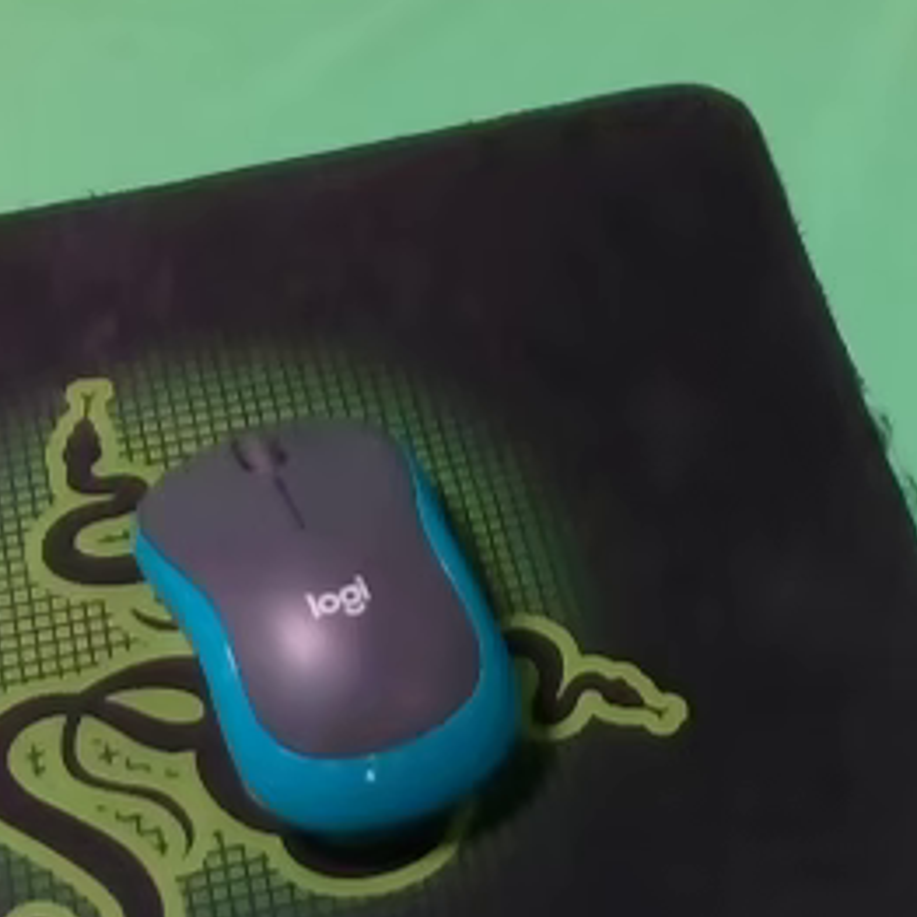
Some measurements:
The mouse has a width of 2.0 in.
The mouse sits 14.6 in from the camera.
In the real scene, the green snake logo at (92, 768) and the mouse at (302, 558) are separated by 2.3 in, point to point.
